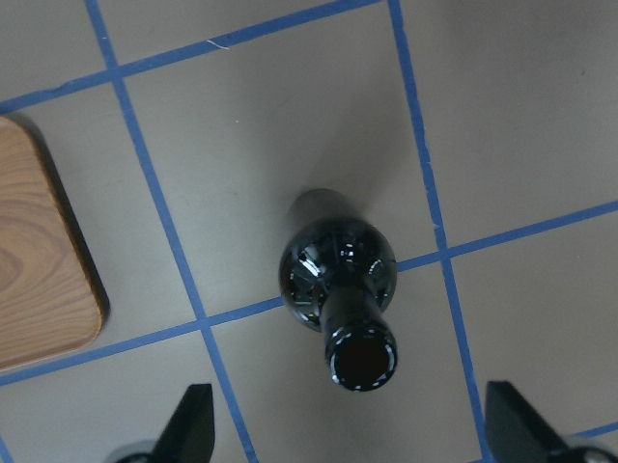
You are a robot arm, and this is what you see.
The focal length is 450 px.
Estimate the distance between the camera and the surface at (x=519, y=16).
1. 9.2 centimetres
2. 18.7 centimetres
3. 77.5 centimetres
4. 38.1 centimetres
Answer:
4. 38.1 centimetres
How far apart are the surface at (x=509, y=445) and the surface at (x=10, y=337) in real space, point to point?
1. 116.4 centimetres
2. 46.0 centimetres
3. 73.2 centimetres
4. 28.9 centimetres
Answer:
2. 46.0 centimetres
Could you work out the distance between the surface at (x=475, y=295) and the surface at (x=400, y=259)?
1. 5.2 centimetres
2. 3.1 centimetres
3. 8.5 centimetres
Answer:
3. 8.5 centimetres
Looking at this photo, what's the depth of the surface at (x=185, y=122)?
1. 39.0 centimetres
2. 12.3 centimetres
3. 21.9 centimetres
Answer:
1. 39.0 centimetres
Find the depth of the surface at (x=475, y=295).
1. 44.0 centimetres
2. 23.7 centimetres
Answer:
1. 44.0 centimetres
